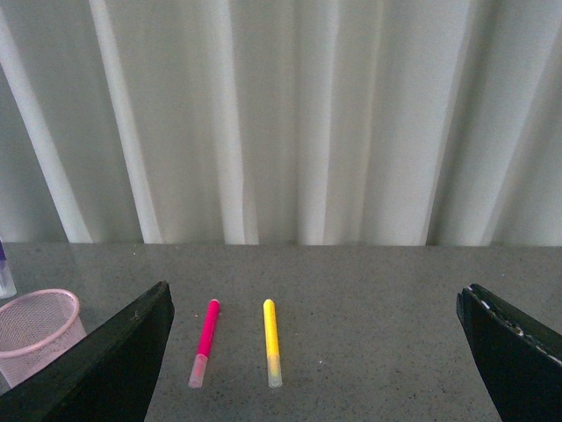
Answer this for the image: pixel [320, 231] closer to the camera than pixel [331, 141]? No.
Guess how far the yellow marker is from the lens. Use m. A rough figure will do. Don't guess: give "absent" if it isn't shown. 0.43
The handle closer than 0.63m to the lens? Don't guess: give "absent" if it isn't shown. absent
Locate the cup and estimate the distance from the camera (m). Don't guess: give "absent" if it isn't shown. [38, 321], 0.38m
